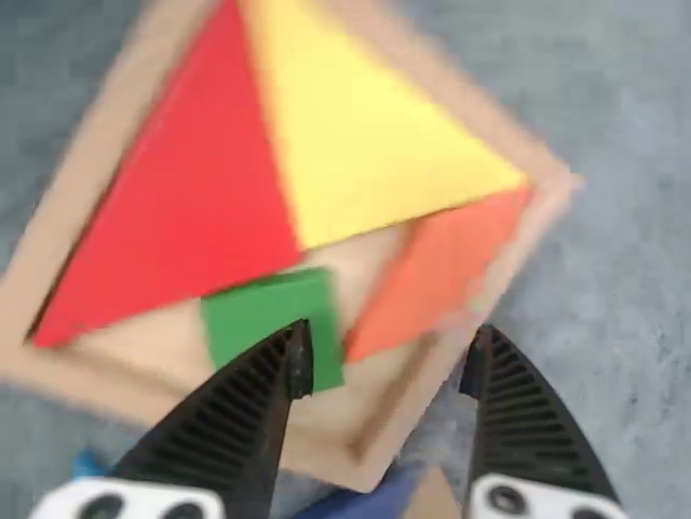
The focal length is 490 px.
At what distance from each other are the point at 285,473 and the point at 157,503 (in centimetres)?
10.3

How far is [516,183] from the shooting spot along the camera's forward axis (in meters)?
0.15

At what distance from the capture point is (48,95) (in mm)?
116

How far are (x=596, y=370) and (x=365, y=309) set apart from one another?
0.10 meters

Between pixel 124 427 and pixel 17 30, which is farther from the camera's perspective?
pixel 124 427

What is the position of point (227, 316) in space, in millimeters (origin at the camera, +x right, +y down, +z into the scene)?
(-30, 17, 131)

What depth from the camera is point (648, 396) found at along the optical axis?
0.669 ft

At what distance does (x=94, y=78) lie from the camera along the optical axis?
11.7 cm

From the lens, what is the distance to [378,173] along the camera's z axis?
0.14m

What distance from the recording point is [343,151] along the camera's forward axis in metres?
0.13

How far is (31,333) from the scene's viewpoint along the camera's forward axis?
125 millimetres

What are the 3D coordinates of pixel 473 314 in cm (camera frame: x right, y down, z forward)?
(4.4, 2.0, 16.1)

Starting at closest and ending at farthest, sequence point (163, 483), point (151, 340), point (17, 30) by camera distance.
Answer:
point (163, 483), point (17, 30), point (151, 340)

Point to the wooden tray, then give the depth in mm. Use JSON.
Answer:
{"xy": [108, 151], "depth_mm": 115}

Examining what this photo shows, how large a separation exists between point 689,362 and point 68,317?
22.9 cm

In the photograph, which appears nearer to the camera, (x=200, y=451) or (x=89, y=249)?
(x=200, y=451)

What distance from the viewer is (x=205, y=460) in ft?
0.27

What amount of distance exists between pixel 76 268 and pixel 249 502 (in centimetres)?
7.2
